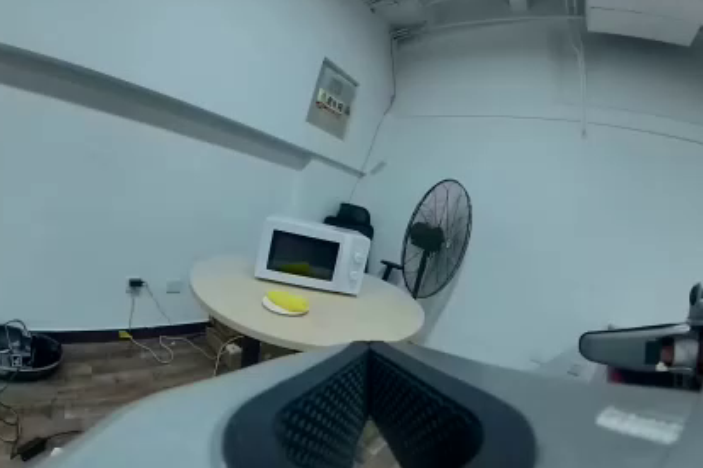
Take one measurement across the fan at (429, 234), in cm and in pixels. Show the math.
True span ≈ 38.9 cm
Endpoints: (410, 223), (462, 255)
Span in pixels = √((462 - 410)² + (255 - 223)²) = 61 px
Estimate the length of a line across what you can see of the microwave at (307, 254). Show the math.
True span ≈ 42.5 cm
Endpoints: (261, 245), (364, 265)
Span in pixels = √((364 - 261)² + (265 - 245)²) = 105 px
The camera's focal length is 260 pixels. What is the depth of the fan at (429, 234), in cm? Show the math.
Distance = focal length · true span / span in pixels = 260 · 38.9 / 61 = 165.8 cm
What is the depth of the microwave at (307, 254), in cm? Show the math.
Distance = focal length · true span / span in pixels = 260 · 42.5 / 105 = 105.2 cm
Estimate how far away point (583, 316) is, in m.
1.39
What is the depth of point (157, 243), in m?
1.31
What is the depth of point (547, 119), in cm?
165.4
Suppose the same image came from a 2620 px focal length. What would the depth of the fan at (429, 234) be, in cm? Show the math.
Distance = focal length · true span / span in pixels = 2620 · 38.9 / 61 = 1670.8 cm
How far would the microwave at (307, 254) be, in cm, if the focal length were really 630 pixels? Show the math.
Distance = focal length · true span / span in pixels = 630 · 42.5 / 105 = 255.0 cm
